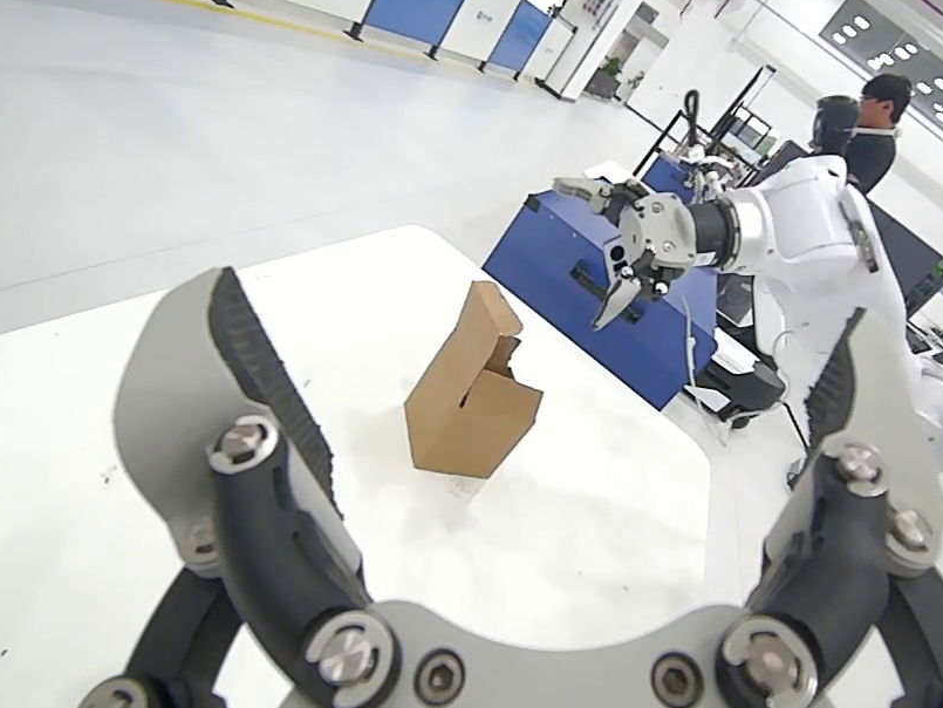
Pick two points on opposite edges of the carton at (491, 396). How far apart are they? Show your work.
True size ~ 11.0 cm
Opposite edges: (430, 362), (534, 420)
Size in the image = sqrt((534 - 430)**2 + (420 - 362)**2) = 119 px
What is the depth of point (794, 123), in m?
6.62
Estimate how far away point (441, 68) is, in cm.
555.8
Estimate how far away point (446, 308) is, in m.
0.76
